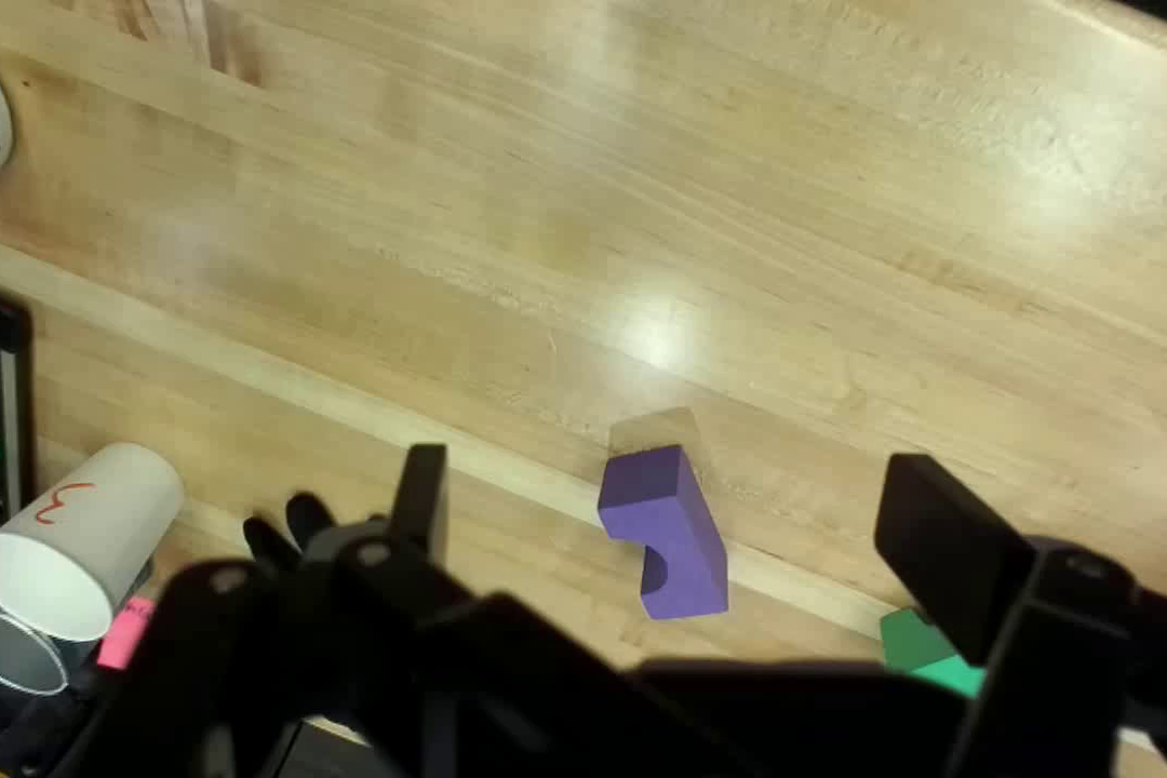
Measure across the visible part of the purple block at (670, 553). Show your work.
Physical size ≈ 8.5 cm
Opposite edges: (630, 452), (695, 616)
Apparent size = √((695 − 630)² + (616 − 452)²) = 176 px
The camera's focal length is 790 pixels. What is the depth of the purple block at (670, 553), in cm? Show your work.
Distance from the camera = focal length × physical size / apparent size = 790 × 8.5 / 176 = 38.2 cm
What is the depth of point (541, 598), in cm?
46.1
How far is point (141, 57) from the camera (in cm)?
32.8
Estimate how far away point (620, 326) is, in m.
0.347
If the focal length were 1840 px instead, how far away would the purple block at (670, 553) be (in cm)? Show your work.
Distance from the camera = focal length × physical size / apparent size = 1840 × 8.5 / 176 = 88.9 cm
